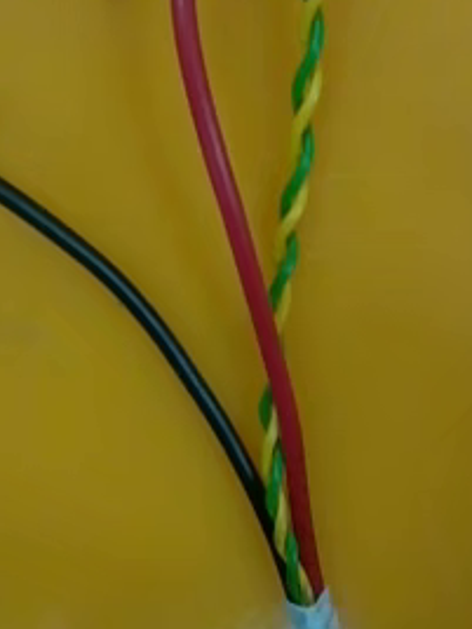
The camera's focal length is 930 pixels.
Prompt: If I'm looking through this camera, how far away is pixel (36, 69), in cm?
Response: 7.9

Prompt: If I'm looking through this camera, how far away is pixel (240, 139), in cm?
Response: 8.2

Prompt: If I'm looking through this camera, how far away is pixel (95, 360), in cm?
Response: 8.9

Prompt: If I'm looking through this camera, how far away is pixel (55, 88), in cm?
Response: 8.0

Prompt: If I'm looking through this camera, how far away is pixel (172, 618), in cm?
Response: 9.9

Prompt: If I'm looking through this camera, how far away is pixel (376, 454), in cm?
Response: 9.4

